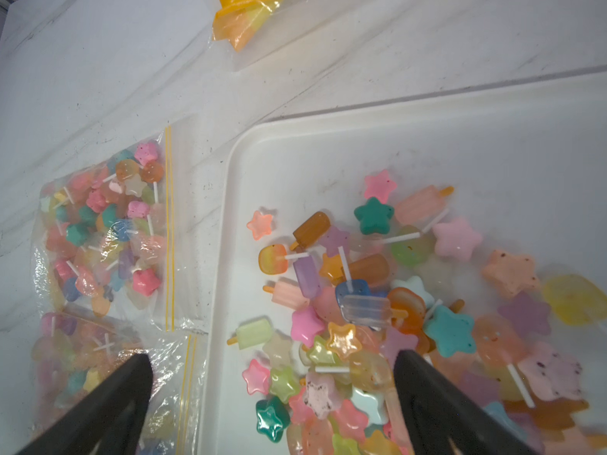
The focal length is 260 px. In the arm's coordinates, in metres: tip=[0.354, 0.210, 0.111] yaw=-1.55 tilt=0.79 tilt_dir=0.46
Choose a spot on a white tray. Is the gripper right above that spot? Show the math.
White tray: pixel (537, 150)
Where the gripper would land: (319, 331)
Offset right in the image ≈ 0.127 m
Offset up in the image ≈ 0.098 m
Image right, in the arm's axes = (cos(yaw), sin(yaw)) = (cos(-1.55), sin(-1.55)) = (0.021, -1.000)
Image up, in the arm's axes = (-sin(yaw), cos(yaw)) = (1.000, 0.021)
Move = offset right * image right + offset up * image up = 0.127 * (0.021, -1.000) + 0.098 * (1.000, 0.021) = (0.101, -0.125) m
Target = tip + move = (0.354, 0.210) + (0.101, -0.125) = (0.455, 0.085) m
Distance to move = sqrt(0.101^2 + (-0.125)^2) = 0.161 m
Lined up (within 0.02 m)? 0.161 >= 0.02, so no
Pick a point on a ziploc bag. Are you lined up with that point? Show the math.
Ziploc bag: pixel (83, 346)
Where the gripper would land: (319, 331)
Offset right in the image ≈ -0.230 m
Offset up in the image ≈ -0.029 m
Image right, in the arm's axes = (cos(yaw), sin(yaw)) = (cos(-1.55), sin(-1.55)) = (0.021, -1.000)
Image up, in the arm's axes = (-sin(yaw), cos(yaw)) = (1.000, 0.021)
Move = offset right * image right + offset up * image up = -0.230 * (0.021, -1.000) + (-0.029) * (1.000, 0.021) = (-0.034, 0.229) m
Target = tip + move = (0.354, 0.210) + (-0.034, 0.229) = (0.320, 0.439) m
Distance to move = sqrt((-0.034)^2 + 0.229^2) = 0.232 m
Lined up (within 0.02 m)? 0.232 >= 0.02, so no
